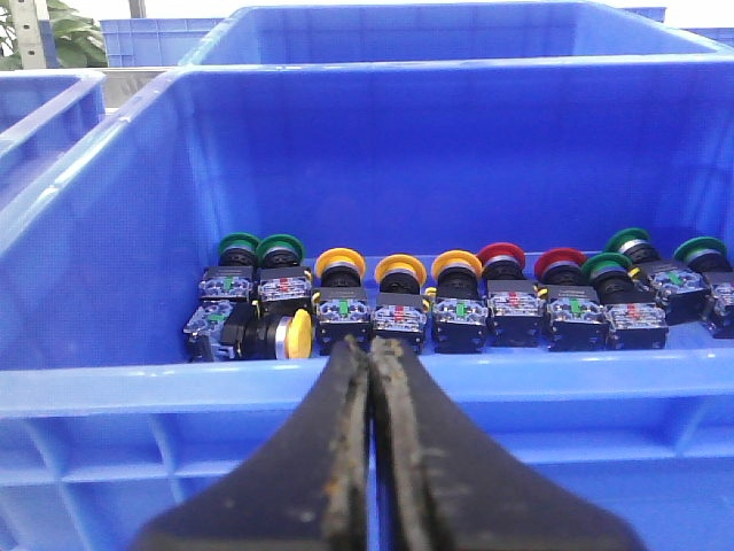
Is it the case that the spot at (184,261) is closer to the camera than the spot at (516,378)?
no

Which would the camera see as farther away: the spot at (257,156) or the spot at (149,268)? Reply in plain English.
Of the spot at (257,156) and the spot at (149,268), the one sitting further away is the spot at (257,156).

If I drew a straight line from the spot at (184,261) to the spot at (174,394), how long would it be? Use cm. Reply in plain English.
Taking depth into account, the spot at (184,261) and the spot at (174,394) are 25.3 cm apart.

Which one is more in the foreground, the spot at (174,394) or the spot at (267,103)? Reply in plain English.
Comparing how far the spot at (174,394) and the spot at (267,103) are from the camera, the nearer is the spot at (174,394).

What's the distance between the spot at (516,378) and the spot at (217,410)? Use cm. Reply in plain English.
A straight line from the spot at (516,378) to the spot at (217,410) would be 7.7 cm long.

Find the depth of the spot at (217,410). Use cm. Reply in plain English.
In camera coordinates, the spot at (217,410) has a depth of 14.2 cm.

